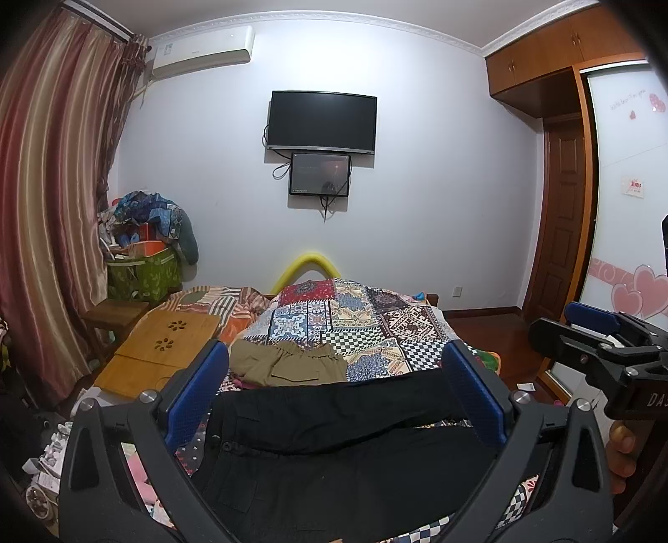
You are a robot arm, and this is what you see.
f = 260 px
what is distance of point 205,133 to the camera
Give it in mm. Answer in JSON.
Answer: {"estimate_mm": 1477}
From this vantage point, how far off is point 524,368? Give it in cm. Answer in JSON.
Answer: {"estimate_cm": 132.5}
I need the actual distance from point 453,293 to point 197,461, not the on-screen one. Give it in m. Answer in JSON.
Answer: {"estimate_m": 2.159}
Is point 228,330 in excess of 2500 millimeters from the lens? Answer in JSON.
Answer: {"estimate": false}
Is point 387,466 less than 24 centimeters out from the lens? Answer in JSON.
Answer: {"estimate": false}
